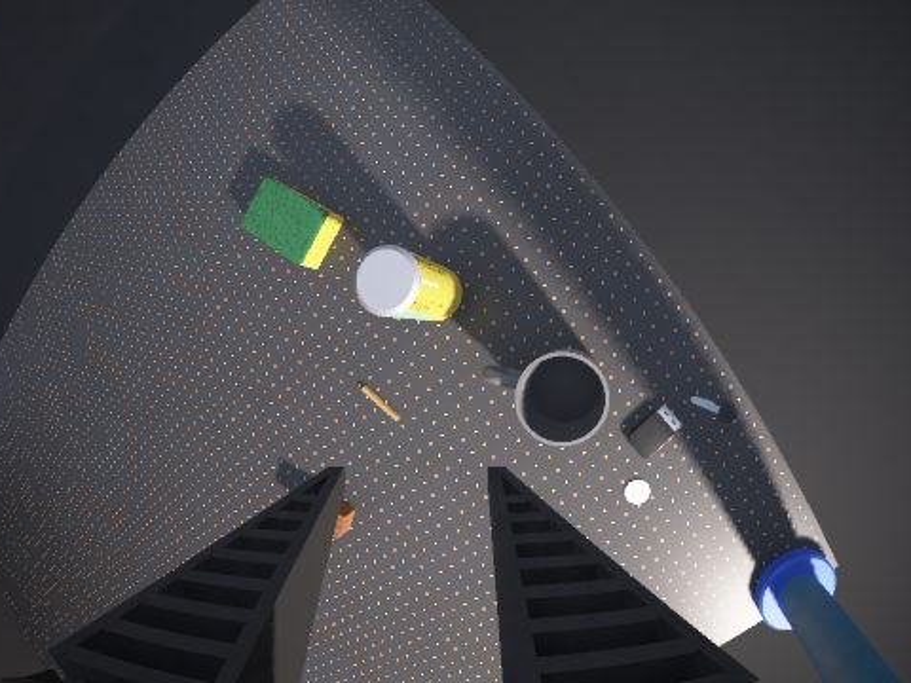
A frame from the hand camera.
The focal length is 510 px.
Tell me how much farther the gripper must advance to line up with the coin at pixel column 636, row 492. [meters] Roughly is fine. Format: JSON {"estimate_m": 0.28}
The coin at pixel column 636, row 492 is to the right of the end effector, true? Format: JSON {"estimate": true}
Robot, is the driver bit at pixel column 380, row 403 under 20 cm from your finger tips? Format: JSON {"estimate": false}
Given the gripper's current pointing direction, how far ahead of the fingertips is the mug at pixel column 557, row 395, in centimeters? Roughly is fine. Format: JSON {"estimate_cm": 33}
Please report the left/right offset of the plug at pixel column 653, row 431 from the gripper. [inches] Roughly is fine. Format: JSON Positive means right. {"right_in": 7}
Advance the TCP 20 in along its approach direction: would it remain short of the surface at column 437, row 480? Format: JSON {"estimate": false}
